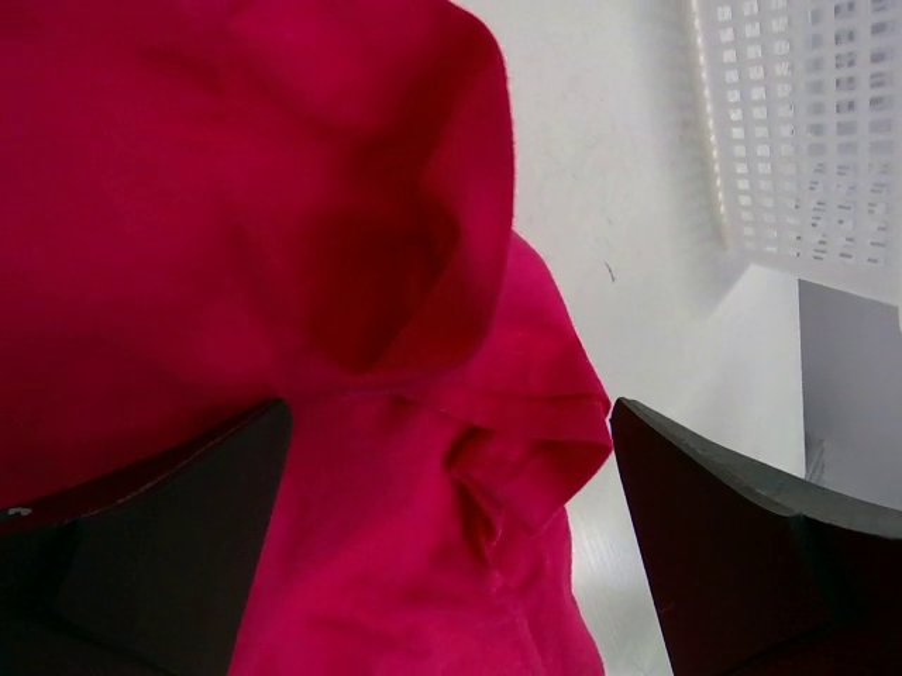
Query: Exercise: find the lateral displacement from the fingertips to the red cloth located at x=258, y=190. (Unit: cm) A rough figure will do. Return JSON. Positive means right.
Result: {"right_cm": -4}
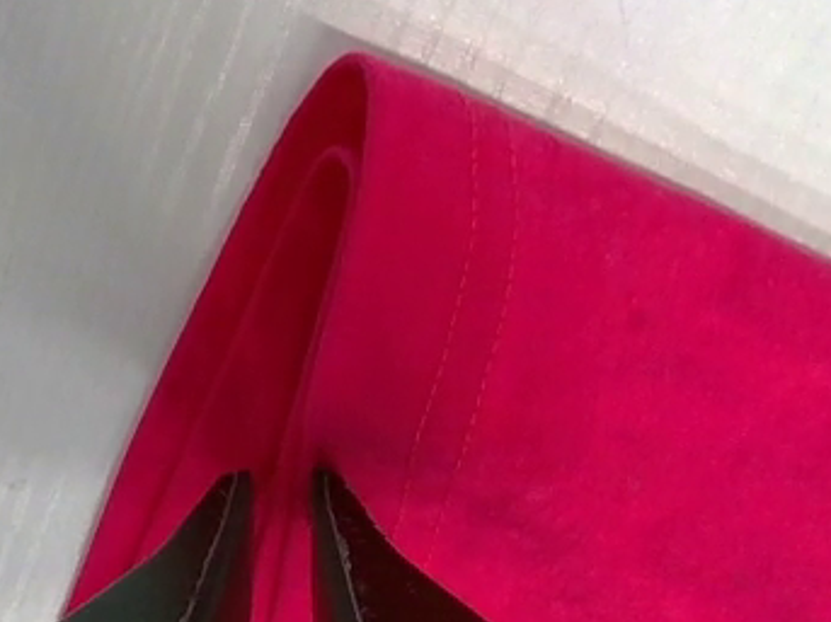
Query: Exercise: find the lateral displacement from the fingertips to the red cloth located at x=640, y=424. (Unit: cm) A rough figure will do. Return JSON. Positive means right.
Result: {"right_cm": 6}
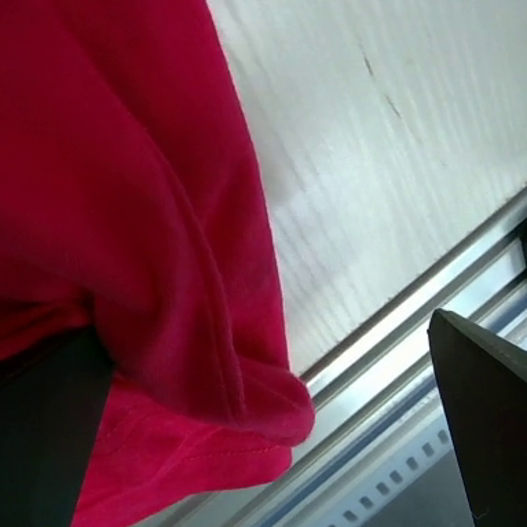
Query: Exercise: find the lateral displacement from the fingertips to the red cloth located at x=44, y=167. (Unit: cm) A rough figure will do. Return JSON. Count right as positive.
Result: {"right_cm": -4}
